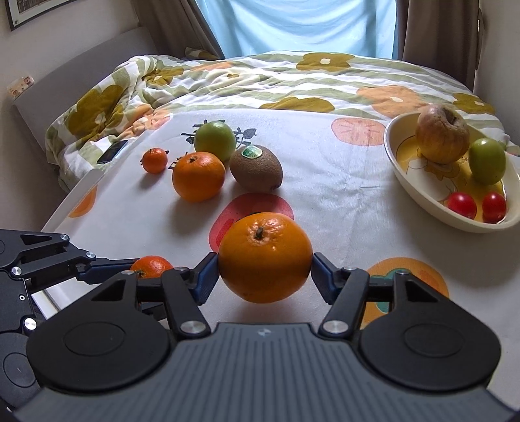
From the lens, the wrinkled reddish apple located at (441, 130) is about 198mm away.
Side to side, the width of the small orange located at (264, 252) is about 50mm.
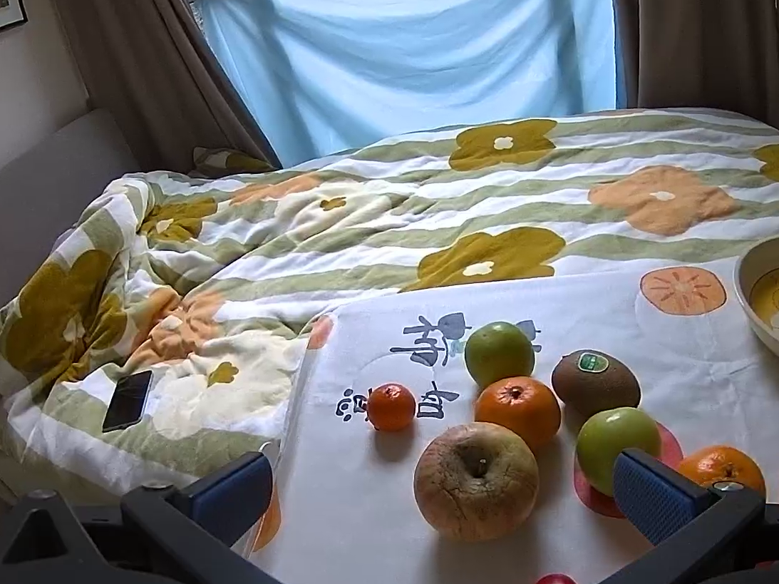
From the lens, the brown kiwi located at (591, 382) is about 354mm away.
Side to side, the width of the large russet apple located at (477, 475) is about 70mm.
